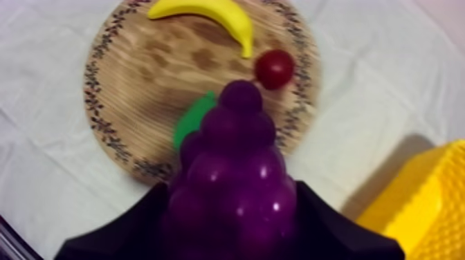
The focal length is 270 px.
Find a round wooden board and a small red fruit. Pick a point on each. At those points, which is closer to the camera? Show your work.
Round wooden board: pixel (163, 59), depth ~ 31.7 cm
Small red fruit: pixel (275, 65), depth ~ 28.7 cm
Comparison: 28.7 < 31.7
Closer to the camera: small red fruit
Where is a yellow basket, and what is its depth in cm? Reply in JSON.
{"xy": [415, 213], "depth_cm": 32.4}
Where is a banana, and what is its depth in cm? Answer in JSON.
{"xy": [243, 32], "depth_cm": 30.4}
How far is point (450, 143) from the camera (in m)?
0.244
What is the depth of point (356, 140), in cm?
32.9
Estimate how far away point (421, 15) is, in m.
0.357
